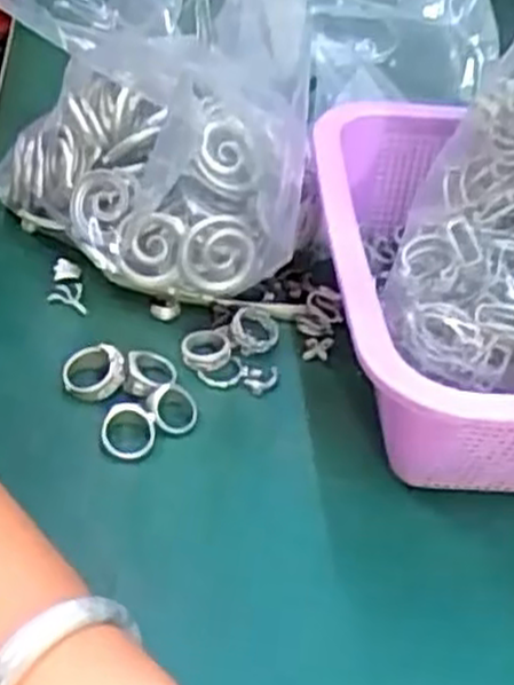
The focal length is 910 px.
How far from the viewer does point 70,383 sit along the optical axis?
40.3 centimetres

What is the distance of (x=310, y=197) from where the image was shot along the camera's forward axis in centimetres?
45.5

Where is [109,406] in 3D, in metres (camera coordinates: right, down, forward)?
(-0.066, 0.028, 0.399)

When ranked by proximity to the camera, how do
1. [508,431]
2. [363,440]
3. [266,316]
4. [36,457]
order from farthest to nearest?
[266,316] > [363,440] > [36,457] > [508,431]

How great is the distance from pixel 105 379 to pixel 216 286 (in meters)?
0.078

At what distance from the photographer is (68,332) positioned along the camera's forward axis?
434 millimetres

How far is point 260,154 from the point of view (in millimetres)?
440

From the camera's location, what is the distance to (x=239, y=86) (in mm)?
447

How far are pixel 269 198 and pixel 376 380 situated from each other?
0.459 feet

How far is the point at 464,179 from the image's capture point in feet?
1.336

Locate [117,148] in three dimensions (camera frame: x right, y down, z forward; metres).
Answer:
(-0.070, -0.096, 0.451)

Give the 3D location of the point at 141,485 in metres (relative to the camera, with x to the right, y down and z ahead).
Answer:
(-0.048, 0.059, 0.372)

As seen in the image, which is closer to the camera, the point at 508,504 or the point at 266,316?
the point at 508,504

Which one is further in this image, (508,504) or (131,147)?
(131,147)

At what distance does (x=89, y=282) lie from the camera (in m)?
0.456

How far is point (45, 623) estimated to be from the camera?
0.804 feet

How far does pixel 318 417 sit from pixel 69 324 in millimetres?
129

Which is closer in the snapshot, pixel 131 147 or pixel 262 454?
pixel 262 454

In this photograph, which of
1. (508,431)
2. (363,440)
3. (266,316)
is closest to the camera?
(508,431)

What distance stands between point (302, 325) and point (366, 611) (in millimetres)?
163

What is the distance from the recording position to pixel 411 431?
340mm

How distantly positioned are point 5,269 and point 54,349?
0.068m

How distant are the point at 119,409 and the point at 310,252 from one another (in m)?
0.156
